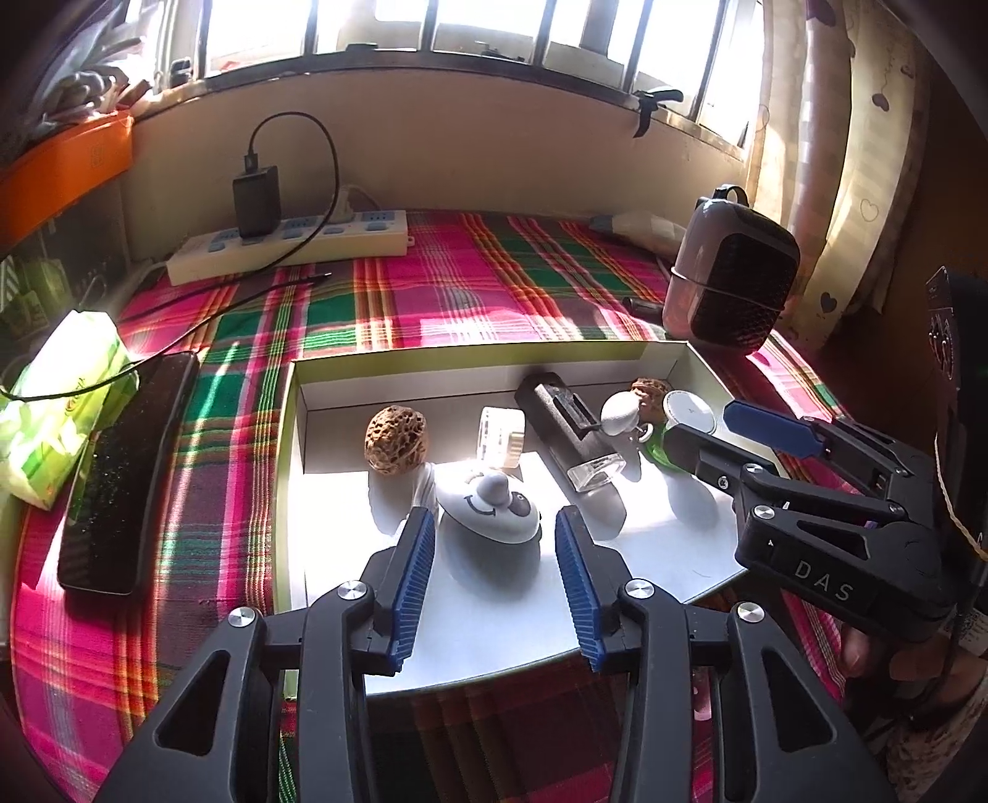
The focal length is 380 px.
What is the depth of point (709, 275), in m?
0.24
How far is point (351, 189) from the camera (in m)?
0.34
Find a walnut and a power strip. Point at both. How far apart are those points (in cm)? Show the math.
Walnut: pixel (396, 441), depth: about 15.4 cm
Power strip: pixel (372, 232), depth: about 30.6 cm
Gap in the image plane: about 19.4 cm
Depth gap = 30.6 - 15.4 = 15.2 cm
Straight-line distance = sqrt(gap in the image plane^2 + depth gap^2) = sqrt(19.4^2 + 15.2^2) = 24.6 cm
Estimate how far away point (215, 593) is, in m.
0.12
